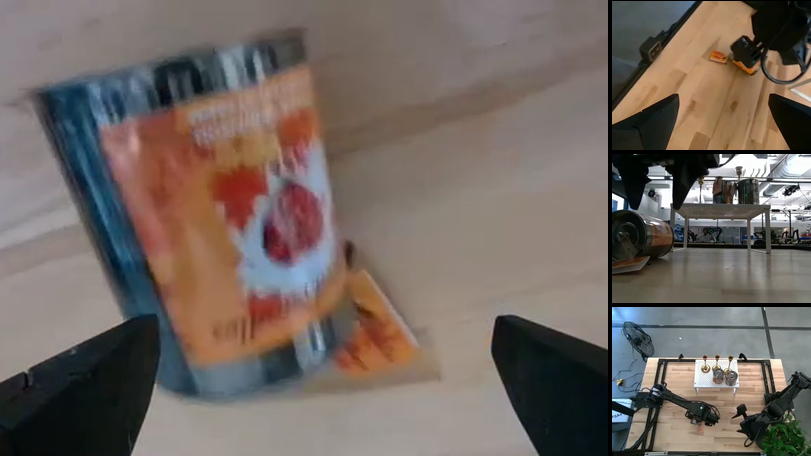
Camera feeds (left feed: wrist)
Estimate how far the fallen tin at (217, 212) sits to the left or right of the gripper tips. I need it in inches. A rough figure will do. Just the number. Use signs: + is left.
1

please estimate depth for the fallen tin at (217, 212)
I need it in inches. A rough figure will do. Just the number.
4

